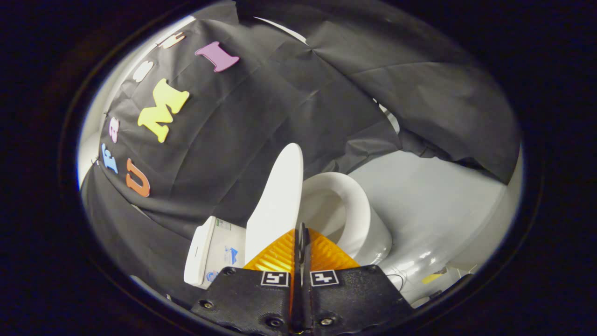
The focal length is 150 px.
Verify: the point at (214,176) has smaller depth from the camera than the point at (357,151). Yep
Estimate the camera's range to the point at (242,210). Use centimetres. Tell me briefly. 109.5cm or so.
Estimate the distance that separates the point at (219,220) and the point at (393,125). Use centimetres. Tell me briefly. Somewhere around 126.6cm.
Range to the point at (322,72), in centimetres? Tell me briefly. About 67.5cm from the camera.
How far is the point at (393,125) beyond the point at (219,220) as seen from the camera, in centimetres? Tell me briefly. Approximately 41.2cm.
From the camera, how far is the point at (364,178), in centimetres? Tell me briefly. That's 94.9cm.
